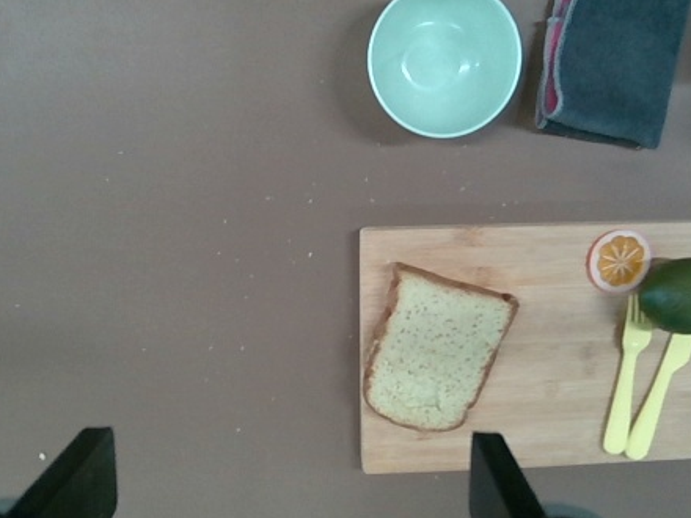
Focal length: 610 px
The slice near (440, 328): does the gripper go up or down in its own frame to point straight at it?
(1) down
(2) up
(1)

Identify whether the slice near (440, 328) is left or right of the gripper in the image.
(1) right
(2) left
(1)

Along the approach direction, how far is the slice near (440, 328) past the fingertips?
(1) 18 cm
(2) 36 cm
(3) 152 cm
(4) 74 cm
(2)

